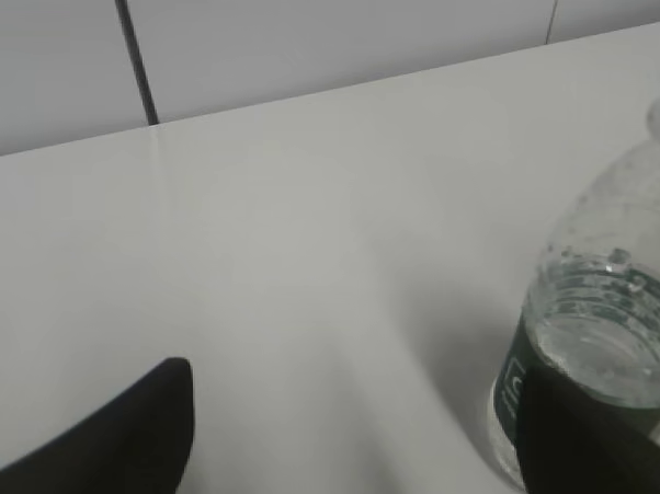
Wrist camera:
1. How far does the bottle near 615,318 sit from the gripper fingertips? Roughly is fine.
8 cm
